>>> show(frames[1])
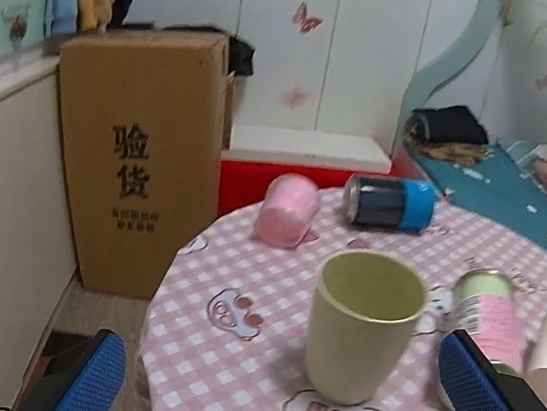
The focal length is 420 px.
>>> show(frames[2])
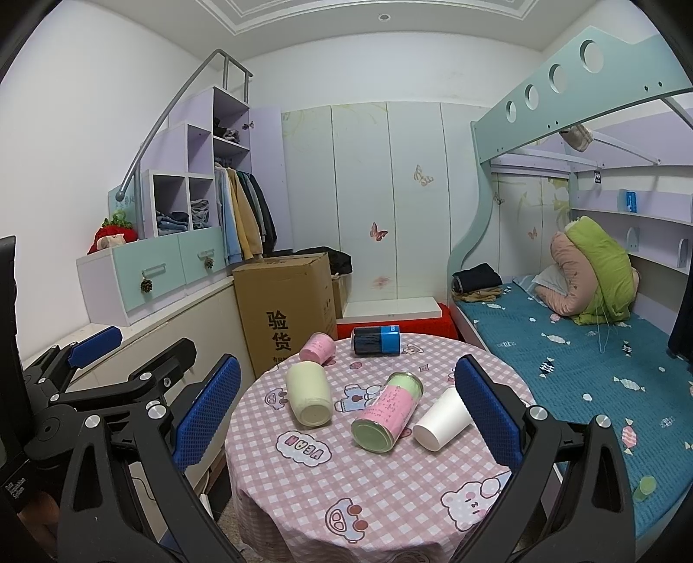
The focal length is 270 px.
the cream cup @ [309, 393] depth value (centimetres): 39.3
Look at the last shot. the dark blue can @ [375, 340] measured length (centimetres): 11.0
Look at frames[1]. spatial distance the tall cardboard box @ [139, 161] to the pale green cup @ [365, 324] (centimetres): 98.5
